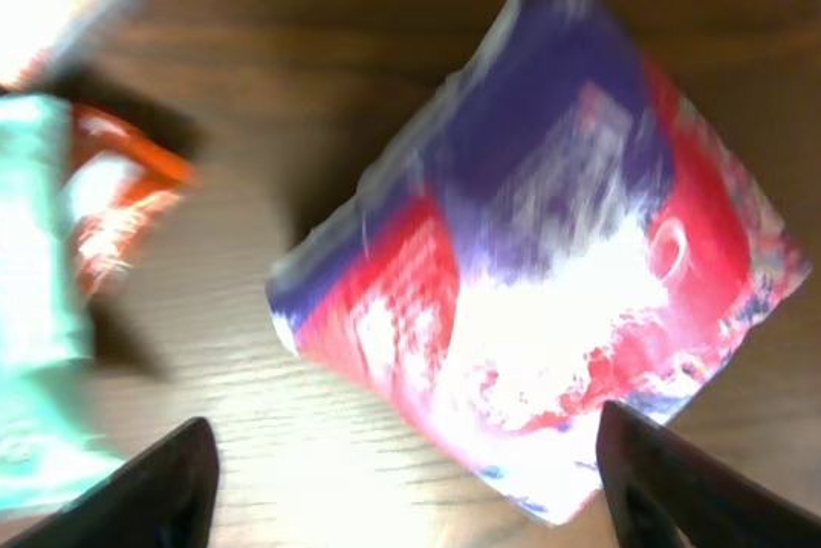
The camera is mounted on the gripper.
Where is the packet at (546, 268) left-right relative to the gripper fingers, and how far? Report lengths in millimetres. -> 39 mm right
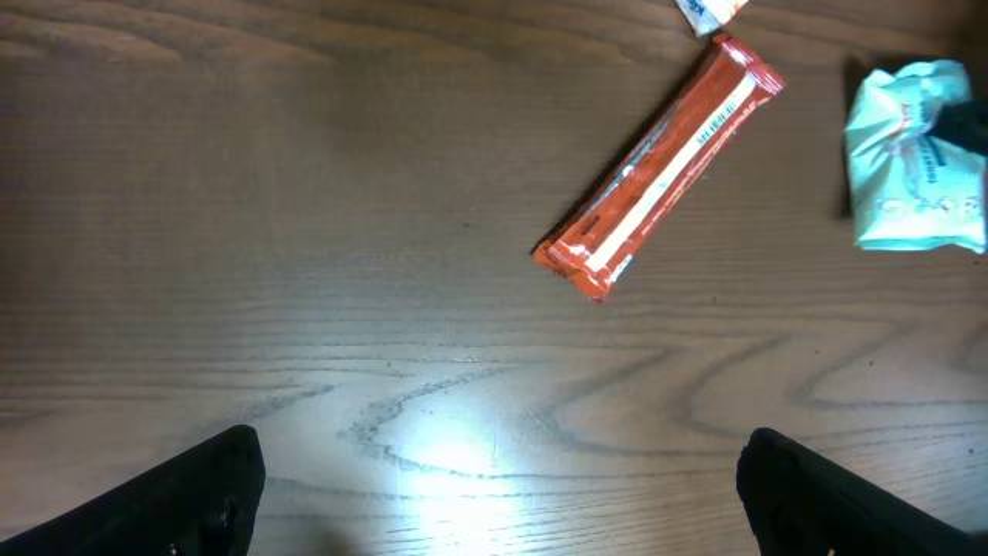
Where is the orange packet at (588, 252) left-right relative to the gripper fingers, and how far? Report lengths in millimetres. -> 54 mm right
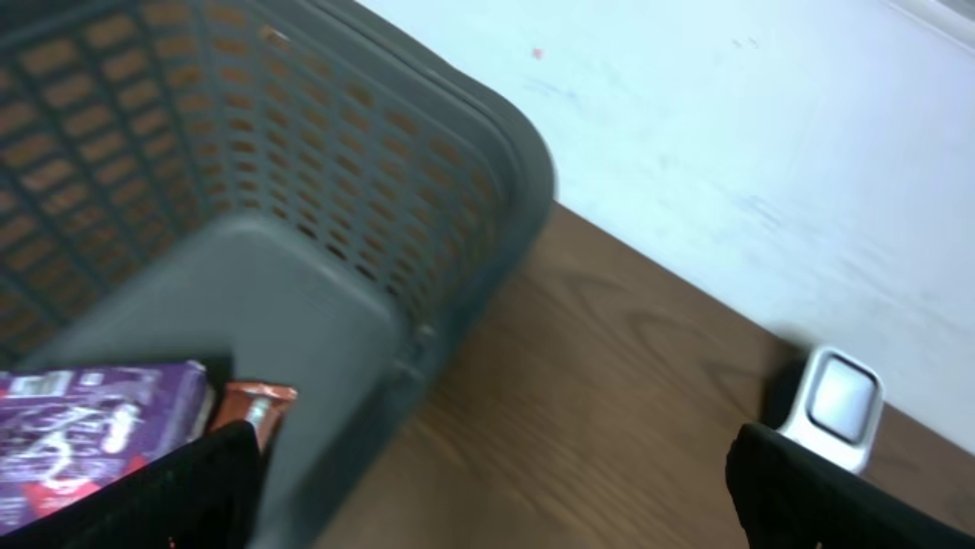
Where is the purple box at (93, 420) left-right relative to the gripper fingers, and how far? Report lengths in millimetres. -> 251 mm left
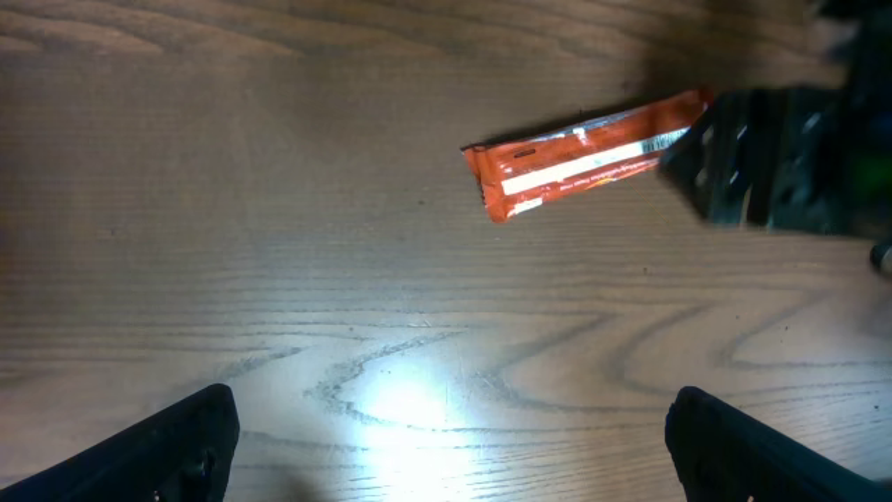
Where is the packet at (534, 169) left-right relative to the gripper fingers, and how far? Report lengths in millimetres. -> 58 mm right
